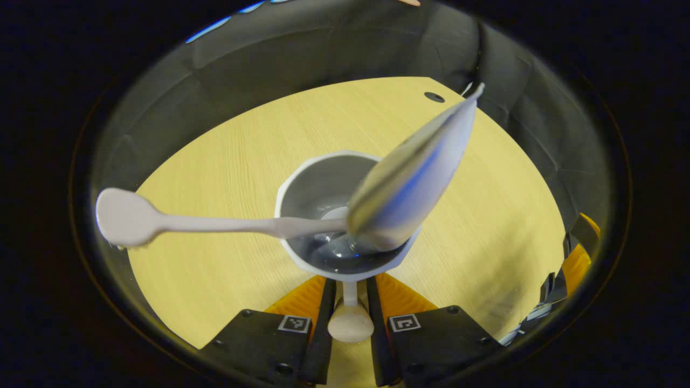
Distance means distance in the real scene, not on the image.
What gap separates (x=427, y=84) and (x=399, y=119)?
0.881 feet

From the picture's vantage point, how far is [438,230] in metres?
0.202

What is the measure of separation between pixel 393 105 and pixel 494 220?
1.038 ft

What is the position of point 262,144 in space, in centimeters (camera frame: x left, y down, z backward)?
(14.4, -10.6, -25.8)

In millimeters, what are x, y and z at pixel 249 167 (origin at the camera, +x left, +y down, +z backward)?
(156, -58, -241)

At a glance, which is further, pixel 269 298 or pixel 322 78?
pixel 322 78

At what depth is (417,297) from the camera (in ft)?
0.289

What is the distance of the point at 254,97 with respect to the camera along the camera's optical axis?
0.333 metres

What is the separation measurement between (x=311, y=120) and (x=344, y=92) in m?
0.132

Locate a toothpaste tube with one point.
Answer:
(415,173)

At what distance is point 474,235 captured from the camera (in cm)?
19.6

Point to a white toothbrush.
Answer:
[215,223]

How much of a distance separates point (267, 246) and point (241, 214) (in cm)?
6.5

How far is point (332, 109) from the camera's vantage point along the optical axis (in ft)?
0.960

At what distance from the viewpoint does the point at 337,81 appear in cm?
39.8

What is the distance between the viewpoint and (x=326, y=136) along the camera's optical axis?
26.3cm

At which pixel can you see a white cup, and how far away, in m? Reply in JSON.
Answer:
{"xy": [308, 190], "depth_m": 0.108}

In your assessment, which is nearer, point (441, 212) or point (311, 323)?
point (311, 323)

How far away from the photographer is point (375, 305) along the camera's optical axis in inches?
3.29

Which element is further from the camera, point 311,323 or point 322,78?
point 322,78
